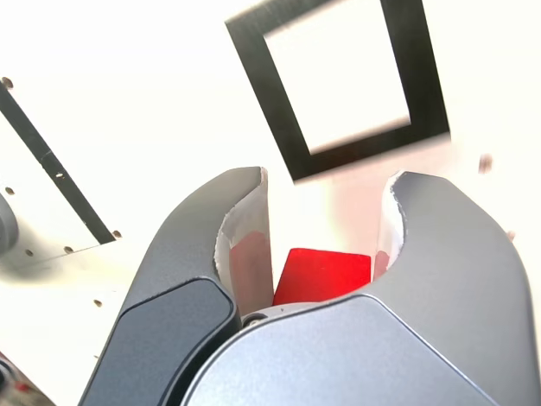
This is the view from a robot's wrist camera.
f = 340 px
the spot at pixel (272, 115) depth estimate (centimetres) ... 20.7
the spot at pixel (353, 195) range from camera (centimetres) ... 22.1
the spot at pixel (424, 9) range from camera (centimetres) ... 16.5
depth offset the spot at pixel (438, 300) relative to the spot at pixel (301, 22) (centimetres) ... -11.8
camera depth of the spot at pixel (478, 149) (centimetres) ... 19.0
